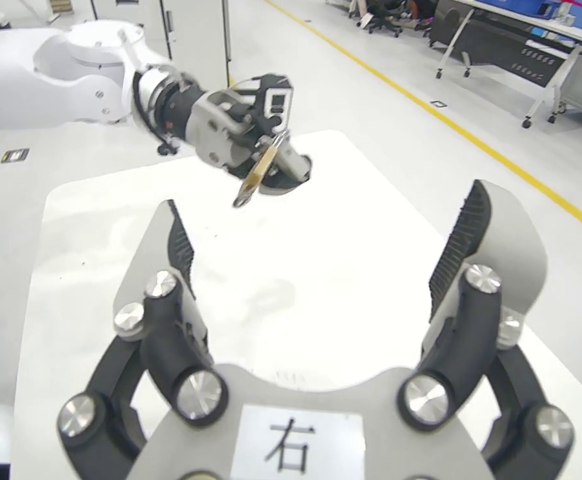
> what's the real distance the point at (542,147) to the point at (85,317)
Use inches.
Around 106.6 inches, point to point.
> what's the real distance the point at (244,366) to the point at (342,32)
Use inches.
Around 173.4 inches, point to point.
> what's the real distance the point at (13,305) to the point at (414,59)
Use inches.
Around 150.6 inches, point to point.
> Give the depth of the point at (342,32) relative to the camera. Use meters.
I'd say 3.627 meters.
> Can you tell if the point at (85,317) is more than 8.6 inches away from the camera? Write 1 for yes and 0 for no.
1
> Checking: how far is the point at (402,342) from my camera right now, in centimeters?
It's 39.6 centimeters away.
